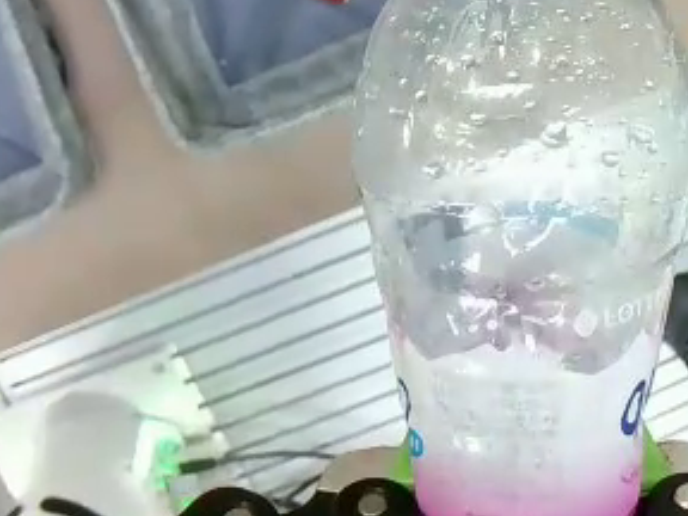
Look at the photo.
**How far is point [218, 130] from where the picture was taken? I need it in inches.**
Around 23 inches.

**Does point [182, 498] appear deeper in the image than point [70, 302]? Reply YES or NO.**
YES

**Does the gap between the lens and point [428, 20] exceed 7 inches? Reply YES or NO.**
NO

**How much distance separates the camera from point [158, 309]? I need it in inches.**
Somewhere near 33 inches.

